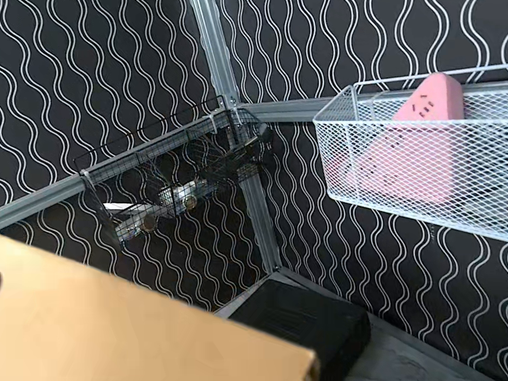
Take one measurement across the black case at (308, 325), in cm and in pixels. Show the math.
Actual span ≈ 23.4 cm
Edge pixels: (266, 281), (349, 368)
Apparent span = √((349 - 266)² + (368 - 281)²) = 120 px
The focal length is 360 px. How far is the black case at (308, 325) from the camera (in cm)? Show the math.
Distance = focal length · actual span / apparent span = 360 · 23.4 / 120 = 70.2 cm
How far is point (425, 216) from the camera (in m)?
0.39
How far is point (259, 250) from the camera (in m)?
0.99
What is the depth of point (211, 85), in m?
0.84
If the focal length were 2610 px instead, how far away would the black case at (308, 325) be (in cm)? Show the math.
Distance = focal length · actual span / apparent span = 2610 · 23.4 / 120 = 508.9 cm
